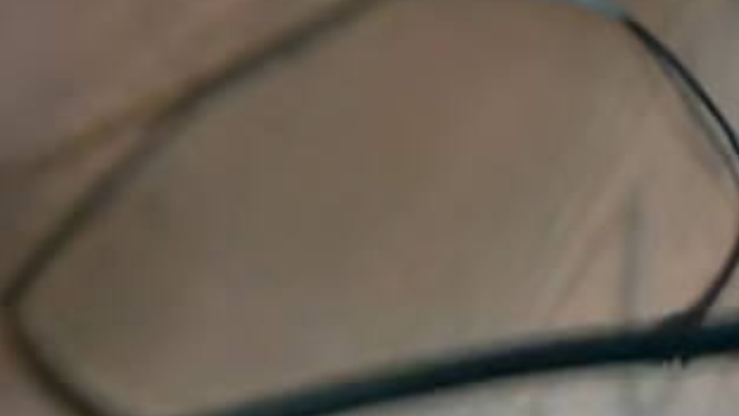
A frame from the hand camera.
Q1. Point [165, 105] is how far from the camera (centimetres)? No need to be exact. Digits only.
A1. 32

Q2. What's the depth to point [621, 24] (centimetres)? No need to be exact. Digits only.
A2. 38

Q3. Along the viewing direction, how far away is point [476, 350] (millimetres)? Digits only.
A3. 316

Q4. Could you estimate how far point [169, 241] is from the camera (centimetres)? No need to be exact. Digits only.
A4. 30

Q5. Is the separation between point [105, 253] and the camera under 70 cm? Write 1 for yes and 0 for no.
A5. 1

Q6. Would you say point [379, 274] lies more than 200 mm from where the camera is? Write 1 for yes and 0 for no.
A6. 1

